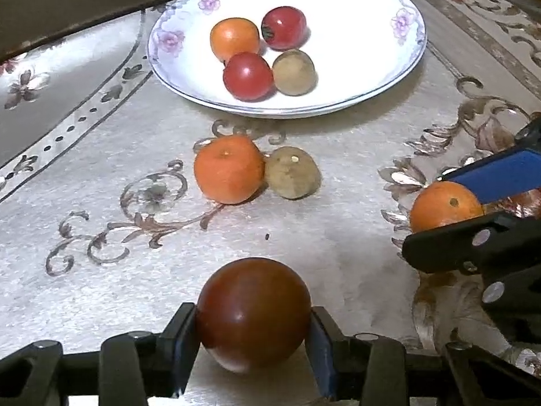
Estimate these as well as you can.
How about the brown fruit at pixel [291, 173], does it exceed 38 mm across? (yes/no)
no
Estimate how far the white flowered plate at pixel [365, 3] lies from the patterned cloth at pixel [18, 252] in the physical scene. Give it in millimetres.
286 mm
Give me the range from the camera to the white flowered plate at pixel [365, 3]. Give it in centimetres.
28 cm
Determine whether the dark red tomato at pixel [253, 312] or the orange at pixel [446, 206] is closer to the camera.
the dark red tomato
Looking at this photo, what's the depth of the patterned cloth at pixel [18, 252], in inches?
8 in
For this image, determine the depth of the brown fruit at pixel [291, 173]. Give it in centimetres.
20 cm
